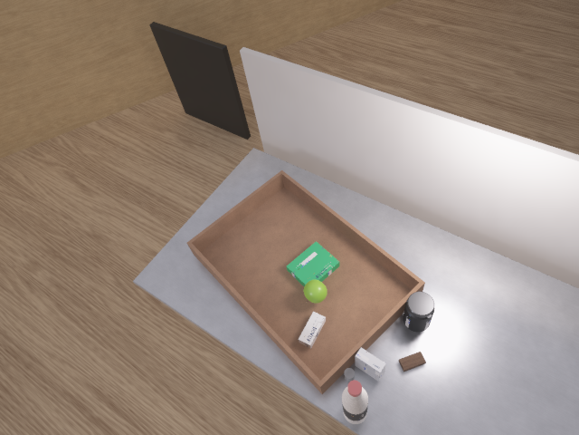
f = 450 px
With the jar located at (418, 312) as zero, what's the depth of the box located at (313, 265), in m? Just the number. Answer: 0.21
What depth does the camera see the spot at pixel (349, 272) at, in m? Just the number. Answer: 1.36
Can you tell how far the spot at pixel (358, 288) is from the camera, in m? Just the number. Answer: 1.33
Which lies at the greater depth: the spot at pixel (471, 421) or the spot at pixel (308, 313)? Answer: spot at pixel (308, 313)
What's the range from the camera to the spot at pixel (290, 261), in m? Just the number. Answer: 1.41
